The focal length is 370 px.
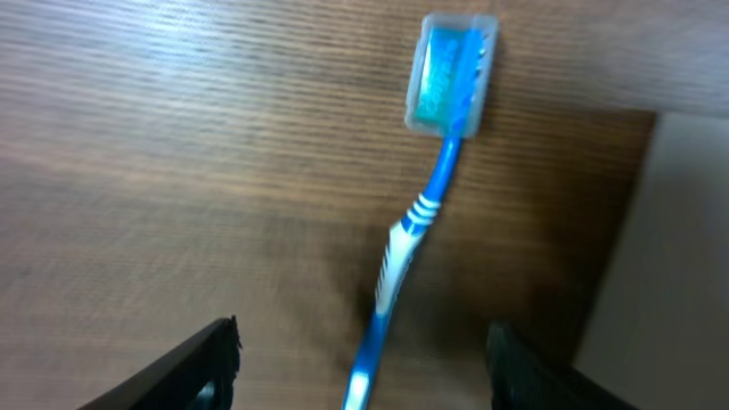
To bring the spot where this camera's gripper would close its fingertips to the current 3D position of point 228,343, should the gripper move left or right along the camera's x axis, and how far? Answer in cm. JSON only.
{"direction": "left", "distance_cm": 3.2}

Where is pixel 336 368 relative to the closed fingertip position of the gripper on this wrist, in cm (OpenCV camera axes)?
(-1.2, 4.0, 7.2)

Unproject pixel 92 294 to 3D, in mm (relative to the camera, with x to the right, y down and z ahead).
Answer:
(-114, 37, 154)

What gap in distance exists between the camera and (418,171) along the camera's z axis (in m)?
0.136

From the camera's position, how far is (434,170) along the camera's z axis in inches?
5.30

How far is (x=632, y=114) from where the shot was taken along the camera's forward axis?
13.0 cm

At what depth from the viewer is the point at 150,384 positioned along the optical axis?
2.41 inches

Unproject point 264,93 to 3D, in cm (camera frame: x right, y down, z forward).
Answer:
(-3.5, -3.9, 12.7)

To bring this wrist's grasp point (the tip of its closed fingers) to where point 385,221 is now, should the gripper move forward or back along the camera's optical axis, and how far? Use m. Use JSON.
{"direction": "forward", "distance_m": 0.048}

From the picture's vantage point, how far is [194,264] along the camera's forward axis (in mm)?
149

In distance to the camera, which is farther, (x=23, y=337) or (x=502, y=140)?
(x=23, y=337)

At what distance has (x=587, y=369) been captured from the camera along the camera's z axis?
0.547 ft

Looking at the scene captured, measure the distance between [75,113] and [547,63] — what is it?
6.46 inches

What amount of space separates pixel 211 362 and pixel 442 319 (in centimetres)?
10.5

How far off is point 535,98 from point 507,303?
8.4 cm

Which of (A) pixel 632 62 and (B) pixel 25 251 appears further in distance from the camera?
(B) pixel 25 251

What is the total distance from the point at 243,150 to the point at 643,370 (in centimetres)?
19.7

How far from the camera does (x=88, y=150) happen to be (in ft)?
0.437

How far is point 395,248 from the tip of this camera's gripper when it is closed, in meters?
0.050

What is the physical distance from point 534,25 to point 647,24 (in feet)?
0.122

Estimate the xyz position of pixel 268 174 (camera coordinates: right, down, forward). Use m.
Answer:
(-0.036, -0.012, 0.137)

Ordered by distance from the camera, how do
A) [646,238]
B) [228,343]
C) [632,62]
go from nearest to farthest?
[228,343] < [632,62] < [646,238]

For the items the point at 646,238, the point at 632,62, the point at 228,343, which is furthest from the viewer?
the point at 646,238

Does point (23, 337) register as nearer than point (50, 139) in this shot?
No

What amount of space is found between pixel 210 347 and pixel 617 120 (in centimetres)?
14.7

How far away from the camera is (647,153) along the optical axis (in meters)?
0.134

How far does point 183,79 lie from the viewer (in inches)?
4.93
